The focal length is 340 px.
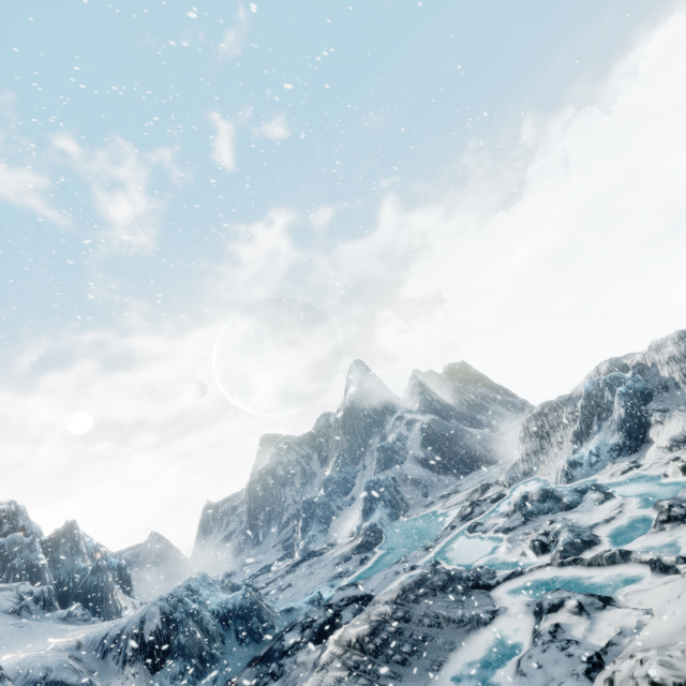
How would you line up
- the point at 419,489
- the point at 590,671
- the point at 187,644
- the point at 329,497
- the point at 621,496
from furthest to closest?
the point at 329,497 > the point at 419,489 > the point at 187,644 > the point at 621,496 > the point at 590,671

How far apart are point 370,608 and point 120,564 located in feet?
112

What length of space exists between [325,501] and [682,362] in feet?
167

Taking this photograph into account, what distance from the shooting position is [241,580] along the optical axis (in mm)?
63688

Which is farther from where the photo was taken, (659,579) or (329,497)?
(329,497)

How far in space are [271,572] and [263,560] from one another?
2151cm

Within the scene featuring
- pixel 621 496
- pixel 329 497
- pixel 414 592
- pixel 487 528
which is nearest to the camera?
pixel 414 592

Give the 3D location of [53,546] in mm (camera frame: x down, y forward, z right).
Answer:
(18395, 31062, -26258)

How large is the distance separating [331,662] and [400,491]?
4057 cm

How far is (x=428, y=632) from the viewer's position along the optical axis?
40.0 feet

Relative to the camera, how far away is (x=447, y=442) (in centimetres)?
5578

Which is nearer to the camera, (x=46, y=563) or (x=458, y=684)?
(x=458, y=684)

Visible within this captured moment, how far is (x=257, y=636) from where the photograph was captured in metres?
19.9

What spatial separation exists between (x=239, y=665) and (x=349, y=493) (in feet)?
152

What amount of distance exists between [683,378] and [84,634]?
40944 mm

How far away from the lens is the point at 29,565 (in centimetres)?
2823

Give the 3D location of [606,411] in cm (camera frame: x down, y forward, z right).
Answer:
(524, 2642, 2027)

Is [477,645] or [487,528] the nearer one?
[477,645]

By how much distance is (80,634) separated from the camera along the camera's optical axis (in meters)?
20.3

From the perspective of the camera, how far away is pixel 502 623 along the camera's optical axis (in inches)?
458

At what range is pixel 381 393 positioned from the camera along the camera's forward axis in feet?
258

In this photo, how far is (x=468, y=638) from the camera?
1150 cm

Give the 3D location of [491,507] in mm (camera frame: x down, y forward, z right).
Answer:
(13086, 27281, 11808)
